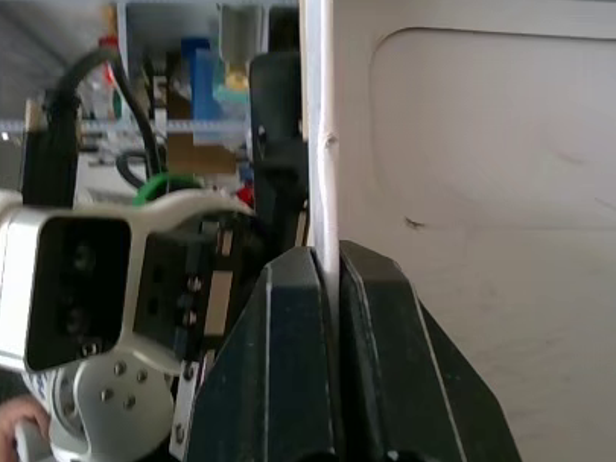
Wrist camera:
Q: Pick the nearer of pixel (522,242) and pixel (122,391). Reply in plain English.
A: Going with pixel (522,242).
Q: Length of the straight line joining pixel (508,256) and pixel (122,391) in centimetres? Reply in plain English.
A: Best guess: 18.9 centimetres.
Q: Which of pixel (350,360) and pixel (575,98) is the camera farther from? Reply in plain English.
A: Pixel (575,98) is further.
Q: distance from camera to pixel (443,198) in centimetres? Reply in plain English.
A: The camera is 12.7 centimetres from pixel (443,198).
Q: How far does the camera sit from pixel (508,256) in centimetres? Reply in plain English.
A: 12.7 centimetres or so.
